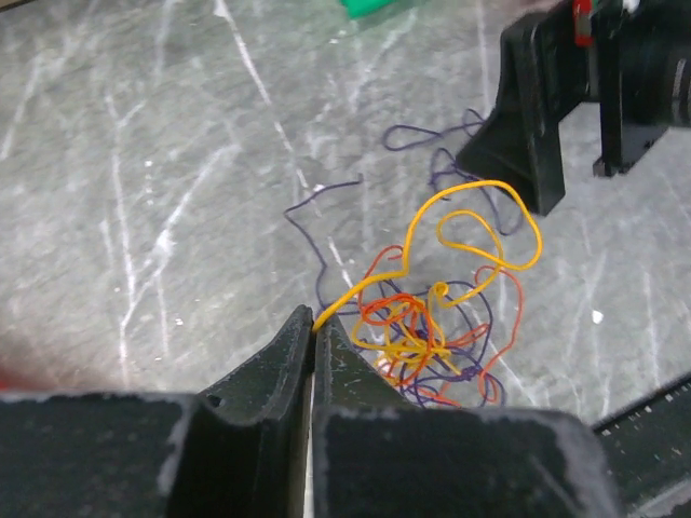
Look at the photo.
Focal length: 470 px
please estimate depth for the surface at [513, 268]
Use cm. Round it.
37
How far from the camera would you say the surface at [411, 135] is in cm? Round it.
37
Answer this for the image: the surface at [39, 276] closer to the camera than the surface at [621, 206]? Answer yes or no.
yes
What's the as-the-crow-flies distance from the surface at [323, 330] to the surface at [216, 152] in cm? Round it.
27
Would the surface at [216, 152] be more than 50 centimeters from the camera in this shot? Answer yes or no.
no
